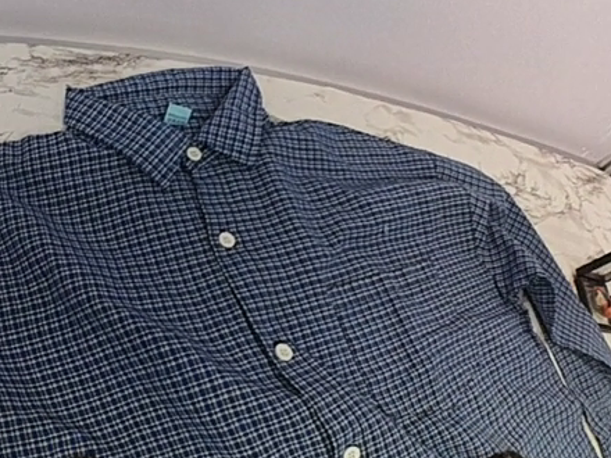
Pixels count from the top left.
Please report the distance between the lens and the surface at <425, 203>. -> 43.0 centimeters
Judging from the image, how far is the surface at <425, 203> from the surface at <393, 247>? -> 6.1 centimeters
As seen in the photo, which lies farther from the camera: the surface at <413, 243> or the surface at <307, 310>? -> the surface at <413, 243>
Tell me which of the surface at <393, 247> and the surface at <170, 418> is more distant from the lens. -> the surface at <393, 247>
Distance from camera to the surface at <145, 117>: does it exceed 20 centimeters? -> yep
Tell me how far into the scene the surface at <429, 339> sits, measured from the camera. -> 36.3 centimeters
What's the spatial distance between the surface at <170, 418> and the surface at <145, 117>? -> 22.2 centimeters
